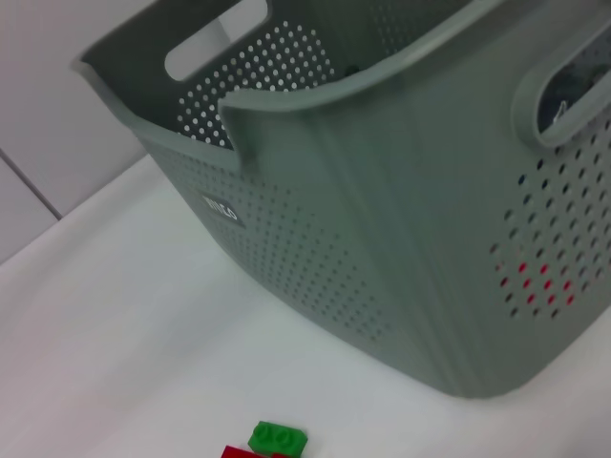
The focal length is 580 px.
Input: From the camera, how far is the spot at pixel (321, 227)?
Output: Close to 254 mm.
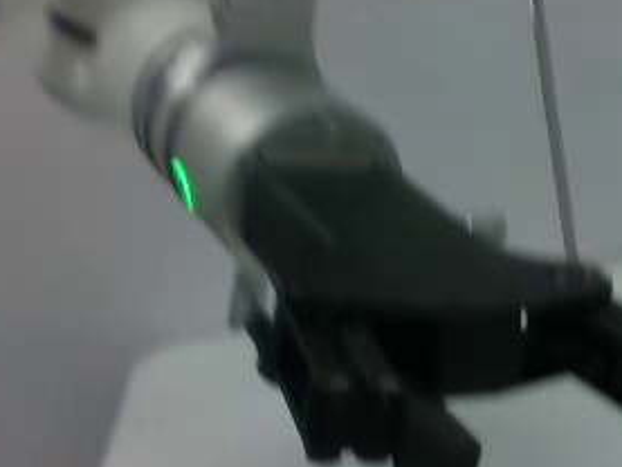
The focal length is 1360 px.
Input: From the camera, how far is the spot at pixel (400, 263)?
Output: Close to 375 mm.
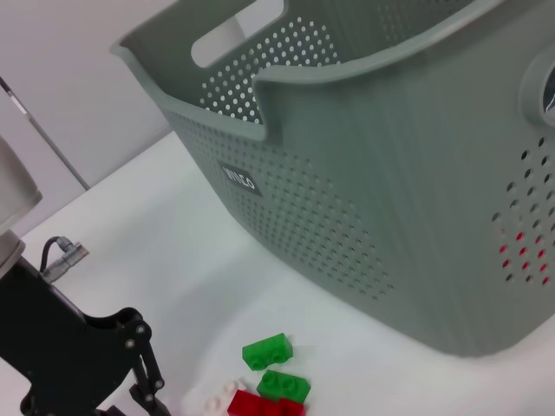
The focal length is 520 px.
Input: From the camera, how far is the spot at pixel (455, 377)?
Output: Close to 301 mm.
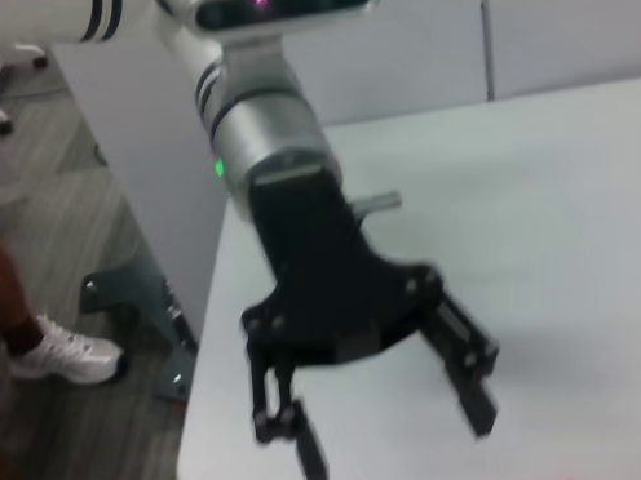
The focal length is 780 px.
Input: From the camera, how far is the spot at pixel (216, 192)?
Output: Close to 829 mm.
